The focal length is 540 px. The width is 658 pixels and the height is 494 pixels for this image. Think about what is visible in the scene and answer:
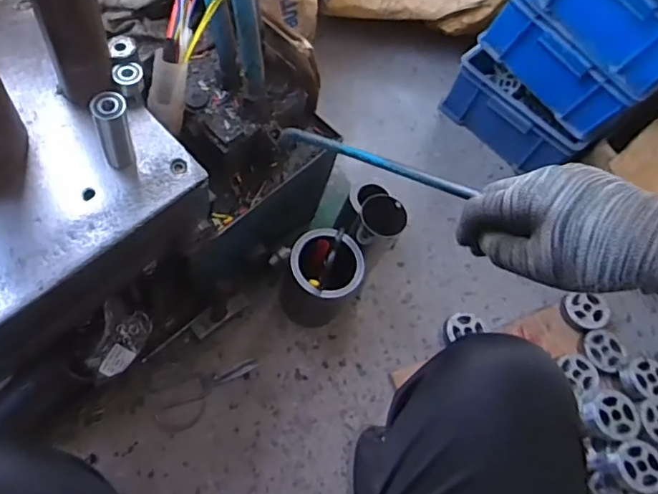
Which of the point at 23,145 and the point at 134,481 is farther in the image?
the point at 134,481

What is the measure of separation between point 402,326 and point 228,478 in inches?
16.47

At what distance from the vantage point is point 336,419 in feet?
3.179

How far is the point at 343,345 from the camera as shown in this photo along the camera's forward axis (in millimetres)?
1028

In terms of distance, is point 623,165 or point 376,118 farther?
point 376,118

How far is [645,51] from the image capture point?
961mm

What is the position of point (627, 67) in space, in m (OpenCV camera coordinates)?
(0.492, -0.303, 0.991)

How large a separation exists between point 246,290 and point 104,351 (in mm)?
282

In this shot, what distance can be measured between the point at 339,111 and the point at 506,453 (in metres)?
0.931

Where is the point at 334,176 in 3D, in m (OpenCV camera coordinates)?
(0.005, -0.153, 1.193)

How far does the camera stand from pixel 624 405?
100.0 centimetres

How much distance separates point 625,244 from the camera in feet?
1.201

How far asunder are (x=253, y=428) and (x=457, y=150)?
764 millimetres

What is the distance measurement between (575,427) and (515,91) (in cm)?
85.1

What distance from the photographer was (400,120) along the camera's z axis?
4.184ft

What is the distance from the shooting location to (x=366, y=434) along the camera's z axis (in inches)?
36.76

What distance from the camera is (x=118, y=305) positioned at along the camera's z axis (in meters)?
0.851

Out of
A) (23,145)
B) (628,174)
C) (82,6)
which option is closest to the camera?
(82,6)

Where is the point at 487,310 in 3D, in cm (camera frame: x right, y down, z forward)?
(29.8, 12.1, 111.1)

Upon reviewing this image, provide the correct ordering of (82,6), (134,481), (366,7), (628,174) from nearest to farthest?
(82,6) → (134,481) → (628,174) → (366,7)

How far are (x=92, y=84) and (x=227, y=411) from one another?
591mm

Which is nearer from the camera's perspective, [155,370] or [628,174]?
[155,370]

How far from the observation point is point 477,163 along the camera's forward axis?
1.267 metres
